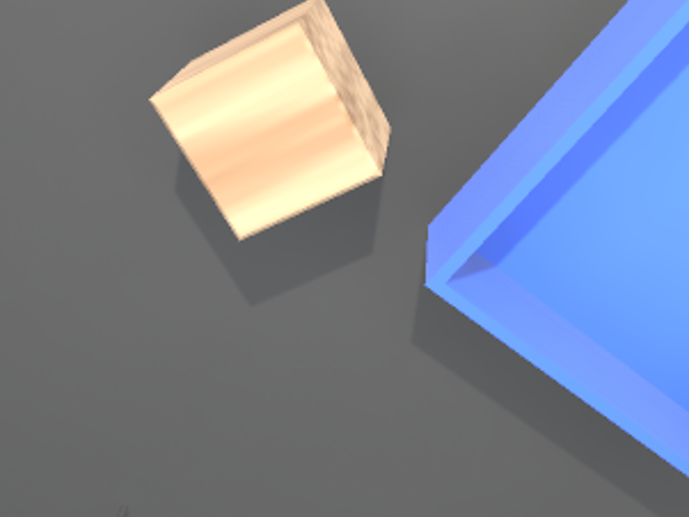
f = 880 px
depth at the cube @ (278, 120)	0.185 metres
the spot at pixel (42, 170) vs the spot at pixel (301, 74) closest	The spot at pixel (301, 74)
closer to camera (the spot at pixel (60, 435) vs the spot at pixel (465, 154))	The spot at pixel (465, 154)
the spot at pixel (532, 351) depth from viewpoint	0.205 metres
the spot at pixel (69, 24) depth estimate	0.218 metres
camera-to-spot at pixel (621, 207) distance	0.219 metres
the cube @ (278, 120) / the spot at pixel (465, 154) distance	0.057 metres
